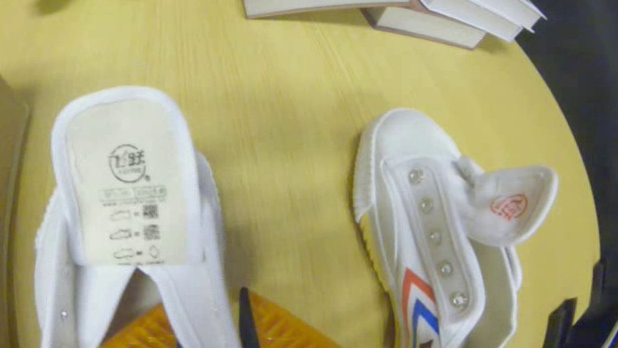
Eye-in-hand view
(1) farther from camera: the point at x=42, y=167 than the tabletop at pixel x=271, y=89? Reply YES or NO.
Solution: NO
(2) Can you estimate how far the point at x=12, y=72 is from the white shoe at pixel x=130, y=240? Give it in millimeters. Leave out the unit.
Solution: 215
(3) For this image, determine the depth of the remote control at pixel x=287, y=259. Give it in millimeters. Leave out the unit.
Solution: not visible
